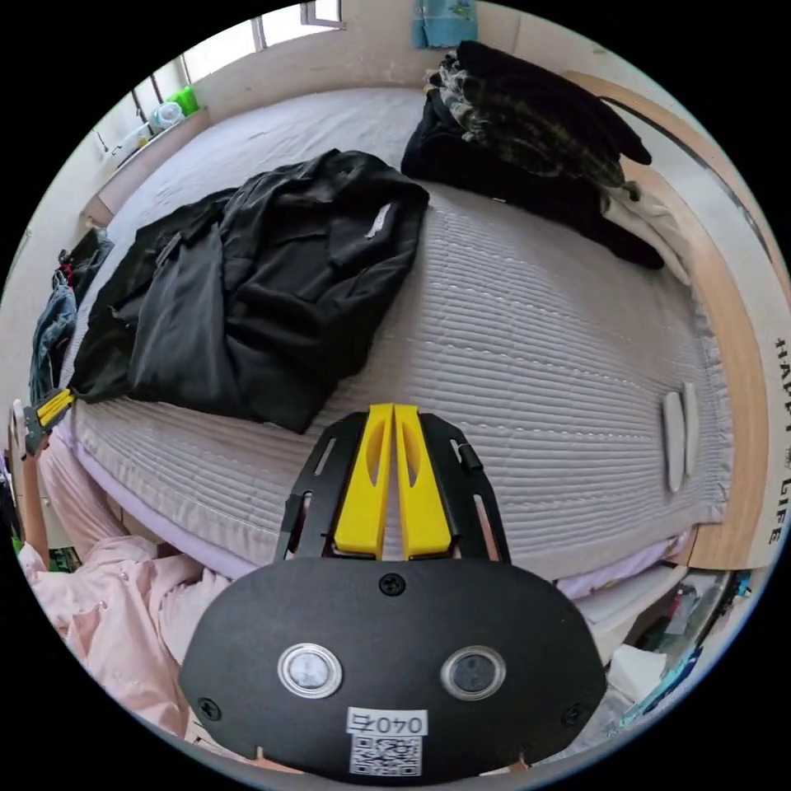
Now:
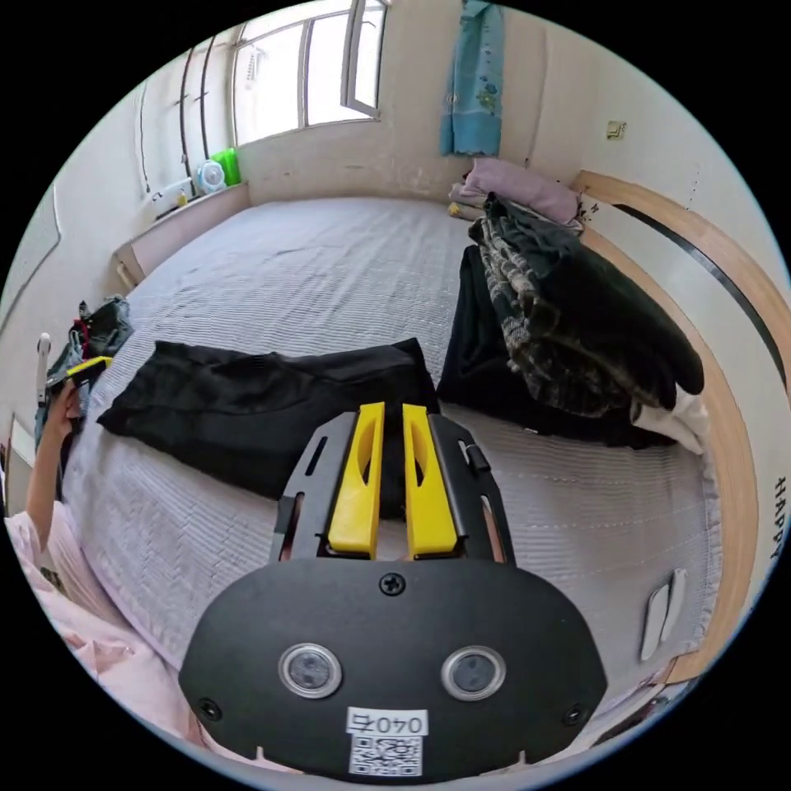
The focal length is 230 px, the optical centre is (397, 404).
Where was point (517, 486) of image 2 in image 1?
[487, 223]
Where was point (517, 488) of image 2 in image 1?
[486, 223]
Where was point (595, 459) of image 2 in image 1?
[569, 233]
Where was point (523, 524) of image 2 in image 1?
[498, 247]
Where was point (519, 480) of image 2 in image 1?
[488, 220]
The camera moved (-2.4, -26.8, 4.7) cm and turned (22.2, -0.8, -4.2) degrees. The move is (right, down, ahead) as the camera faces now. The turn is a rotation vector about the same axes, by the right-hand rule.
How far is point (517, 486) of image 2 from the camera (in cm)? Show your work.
Same point in image 1: (487, 223)
Lens distortion: too large to triangulate
Depth by eye ≈ 30.9 cm
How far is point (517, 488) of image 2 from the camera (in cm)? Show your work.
Same point in image 1: (486, 223)
Lens distortion: too large to triangulate
Depth by eye ≈ 30.8 cm
